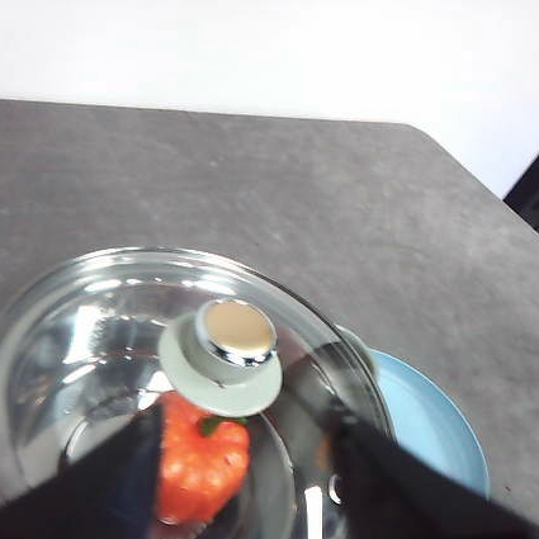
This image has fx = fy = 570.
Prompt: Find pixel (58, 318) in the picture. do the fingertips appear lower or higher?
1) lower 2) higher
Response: 1)

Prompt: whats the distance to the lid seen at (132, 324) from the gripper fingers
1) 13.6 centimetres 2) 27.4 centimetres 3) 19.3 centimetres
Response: 2)

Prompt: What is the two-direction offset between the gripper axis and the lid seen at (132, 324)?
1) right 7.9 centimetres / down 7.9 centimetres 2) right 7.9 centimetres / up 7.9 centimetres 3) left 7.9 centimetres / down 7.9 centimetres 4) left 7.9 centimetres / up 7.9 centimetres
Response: 3)

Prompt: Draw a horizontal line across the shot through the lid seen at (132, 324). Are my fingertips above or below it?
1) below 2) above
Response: 1)

